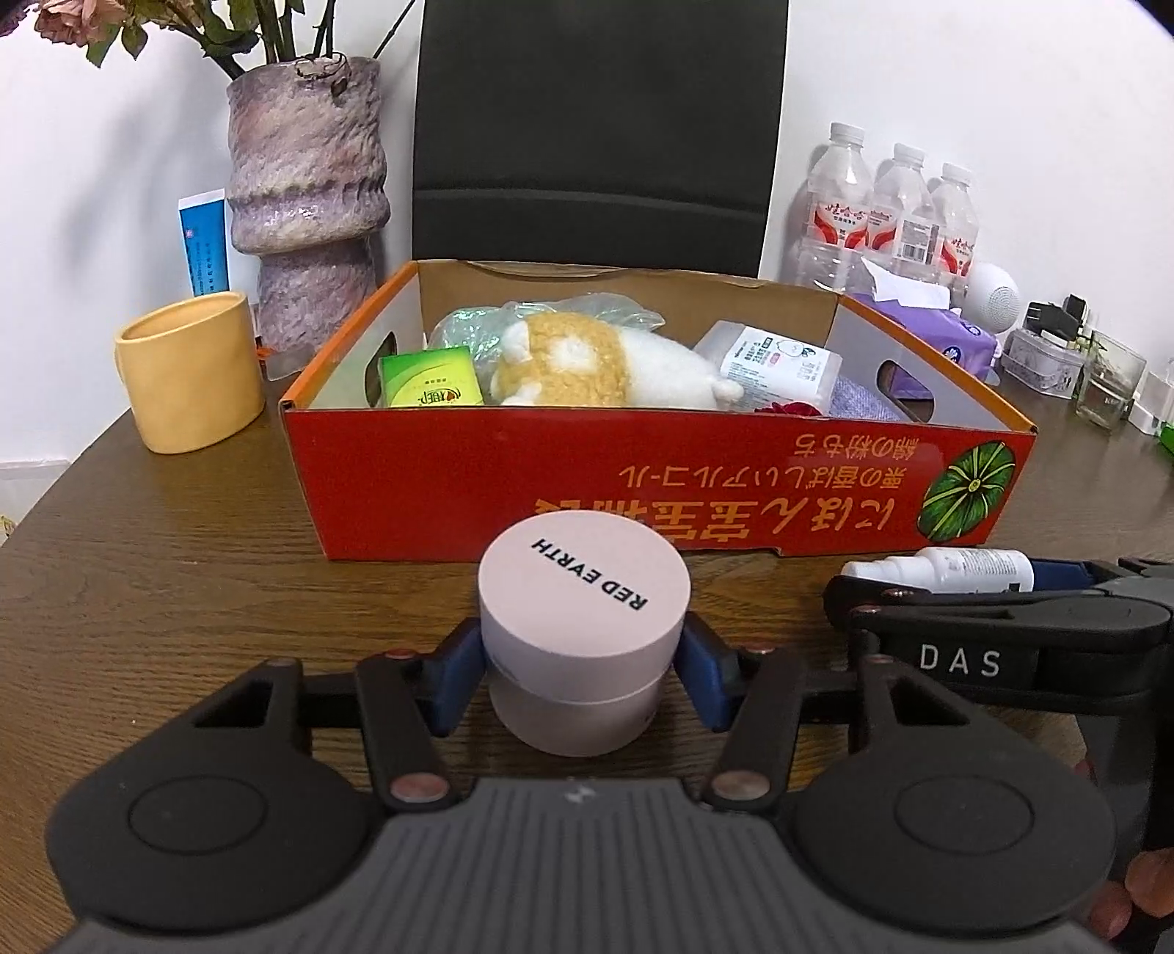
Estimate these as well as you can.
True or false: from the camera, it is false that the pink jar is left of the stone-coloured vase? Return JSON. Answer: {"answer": "true"}
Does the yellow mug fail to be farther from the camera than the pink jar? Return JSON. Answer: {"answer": "no"}
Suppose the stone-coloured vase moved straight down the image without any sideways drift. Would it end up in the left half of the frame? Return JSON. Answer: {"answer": "yes"}
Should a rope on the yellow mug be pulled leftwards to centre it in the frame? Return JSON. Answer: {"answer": "no"}
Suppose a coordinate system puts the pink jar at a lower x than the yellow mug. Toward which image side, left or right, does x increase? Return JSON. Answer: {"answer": "left"}
